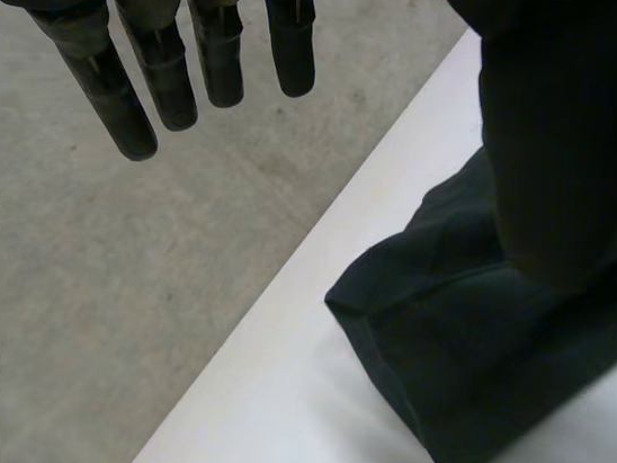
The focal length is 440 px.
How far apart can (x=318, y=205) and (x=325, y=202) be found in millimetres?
14

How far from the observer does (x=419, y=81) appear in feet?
2.496

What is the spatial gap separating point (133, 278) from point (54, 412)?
0.191 meters

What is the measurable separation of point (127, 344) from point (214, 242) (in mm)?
177

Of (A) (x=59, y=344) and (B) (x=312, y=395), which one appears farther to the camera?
(A) (x=59, y=344)

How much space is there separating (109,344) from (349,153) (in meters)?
0.446

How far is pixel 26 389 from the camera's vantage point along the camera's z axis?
1.748ft

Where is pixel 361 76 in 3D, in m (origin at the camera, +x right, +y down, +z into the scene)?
(0.086, -0.251, 0.717)

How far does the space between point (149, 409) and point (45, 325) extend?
17.4 cm

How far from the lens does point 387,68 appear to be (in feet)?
2.417

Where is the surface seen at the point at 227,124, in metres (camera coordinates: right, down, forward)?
(-0.116, -0.153, 0.632)

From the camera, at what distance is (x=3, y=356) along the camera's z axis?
52.4cm

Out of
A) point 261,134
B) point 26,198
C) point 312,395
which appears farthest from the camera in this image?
point 261,134

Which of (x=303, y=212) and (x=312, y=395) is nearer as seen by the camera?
(x=312, y=395)

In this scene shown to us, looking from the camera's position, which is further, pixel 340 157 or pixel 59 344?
pixel 340 157

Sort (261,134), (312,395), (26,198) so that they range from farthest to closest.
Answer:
(261,134) > (26,198) > (312,395)

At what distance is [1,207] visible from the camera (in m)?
0.524

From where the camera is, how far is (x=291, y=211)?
0.669 m

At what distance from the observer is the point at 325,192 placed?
69.1 centimetres

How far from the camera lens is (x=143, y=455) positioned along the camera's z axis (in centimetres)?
56.2

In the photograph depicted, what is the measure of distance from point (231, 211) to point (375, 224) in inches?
8.50

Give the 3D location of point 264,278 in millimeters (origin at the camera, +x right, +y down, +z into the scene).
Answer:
(-66, 70, 651)

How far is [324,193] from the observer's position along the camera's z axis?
0.691 metres
